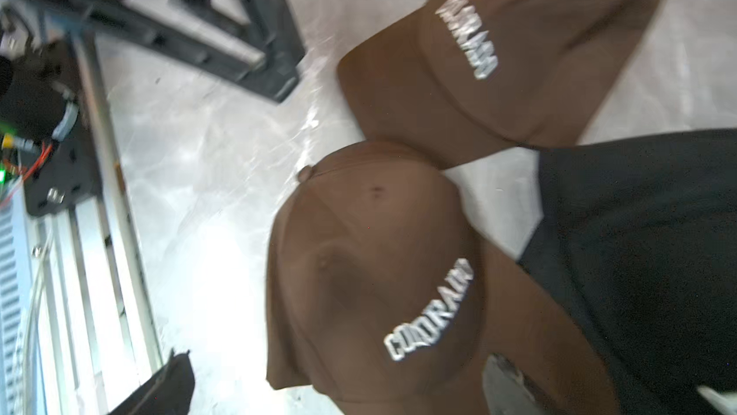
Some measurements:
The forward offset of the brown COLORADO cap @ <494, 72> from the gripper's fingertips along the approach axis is 19.6 cm.
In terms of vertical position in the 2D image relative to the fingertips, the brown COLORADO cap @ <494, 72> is further up.
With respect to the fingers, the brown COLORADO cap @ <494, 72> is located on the right.
